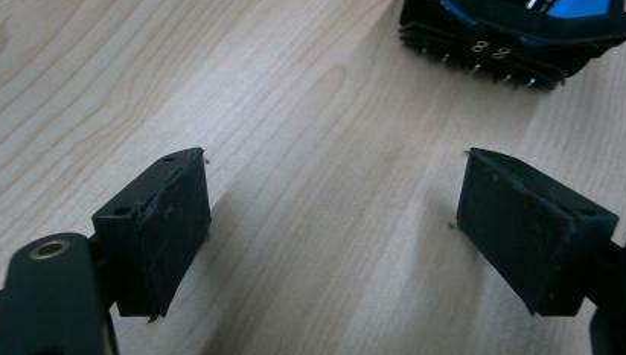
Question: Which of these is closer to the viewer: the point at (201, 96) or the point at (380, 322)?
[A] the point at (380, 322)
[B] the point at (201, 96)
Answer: [A] the point at (380, 322)

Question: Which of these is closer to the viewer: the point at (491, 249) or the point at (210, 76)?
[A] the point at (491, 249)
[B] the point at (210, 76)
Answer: [A] the point at (491, 249)

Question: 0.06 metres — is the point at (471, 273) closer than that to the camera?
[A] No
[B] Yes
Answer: [A] No

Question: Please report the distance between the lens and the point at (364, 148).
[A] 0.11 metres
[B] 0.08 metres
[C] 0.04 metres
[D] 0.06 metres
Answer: [A] 0.11 metres

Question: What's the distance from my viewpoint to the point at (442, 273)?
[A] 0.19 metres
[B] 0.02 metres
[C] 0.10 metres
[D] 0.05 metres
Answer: [C] 0.10 metres

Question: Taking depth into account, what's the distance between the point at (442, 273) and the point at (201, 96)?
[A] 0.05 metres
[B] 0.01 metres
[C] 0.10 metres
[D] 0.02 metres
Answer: [C] 0.10 metres

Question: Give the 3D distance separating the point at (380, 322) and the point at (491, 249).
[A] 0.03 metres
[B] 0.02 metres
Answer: [A] 0.03 metres

